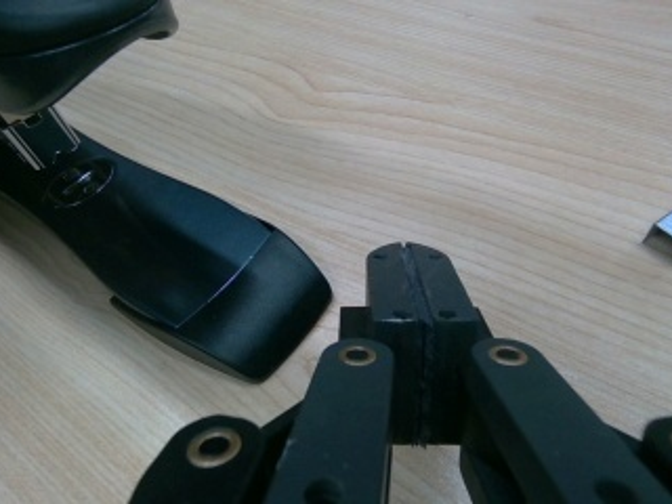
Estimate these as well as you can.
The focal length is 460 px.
Prompt: I'm trying to figure out if pixel <238, 53> or pixel <101, 221> is closer to the camera. Which?
Response: pixel <101, 221>

Prompt: What is the depth value of pixel <11, 219>, in cm?
Response: approximately 19.8 centimeters

Prompt: I want to know how far pixel <563, 309> is from the camera. [cm]
Response: approximately 13.6 centimeters

Prompt: Which is further off, pixel <538, 166> or pixel <166, 97>?
Response: pixel <166, 97>

